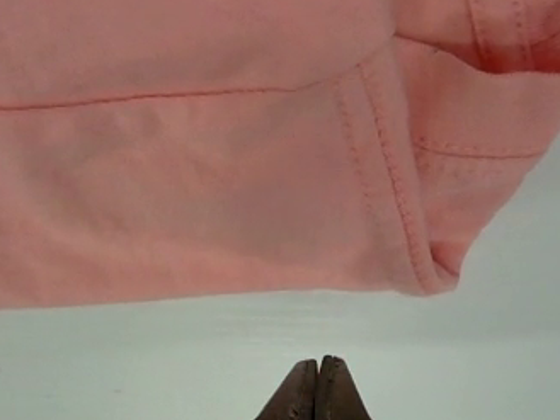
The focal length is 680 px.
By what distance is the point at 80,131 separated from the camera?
13.0 cm

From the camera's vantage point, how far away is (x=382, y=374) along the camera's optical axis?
20.9 centimetres

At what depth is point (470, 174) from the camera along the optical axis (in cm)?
14.5

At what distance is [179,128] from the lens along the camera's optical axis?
0.437 ft

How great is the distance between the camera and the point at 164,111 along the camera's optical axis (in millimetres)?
131

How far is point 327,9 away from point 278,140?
0.028 meters

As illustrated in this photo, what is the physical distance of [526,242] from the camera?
0.596ft

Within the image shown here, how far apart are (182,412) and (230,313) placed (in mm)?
45

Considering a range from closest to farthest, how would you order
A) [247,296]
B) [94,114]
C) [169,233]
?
[94,114] < [169,233] < [247,296]

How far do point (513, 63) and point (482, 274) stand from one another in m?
0.069

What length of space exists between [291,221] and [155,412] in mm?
92

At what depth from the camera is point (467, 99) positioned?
13.5cm

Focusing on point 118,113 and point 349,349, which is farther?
point 349,349

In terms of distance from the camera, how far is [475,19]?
0.136m

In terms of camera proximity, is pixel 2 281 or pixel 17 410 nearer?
pixel 2 281

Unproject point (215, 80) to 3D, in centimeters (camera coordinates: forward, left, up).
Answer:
(13.0, 1.2, 2.4)

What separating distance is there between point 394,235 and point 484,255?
44mm

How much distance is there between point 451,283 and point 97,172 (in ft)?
0.283

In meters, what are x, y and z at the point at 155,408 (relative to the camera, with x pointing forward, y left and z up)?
(0.206, 0.038, -0.061)

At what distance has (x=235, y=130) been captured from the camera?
0.136m

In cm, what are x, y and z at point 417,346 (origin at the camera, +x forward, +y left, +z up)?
(20.2, -4.3, -4.2)

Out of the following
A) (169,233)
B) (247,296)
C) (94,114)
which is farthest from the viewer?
(247,296)

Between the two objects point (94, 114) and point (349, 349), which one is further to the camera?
point (349, 349)
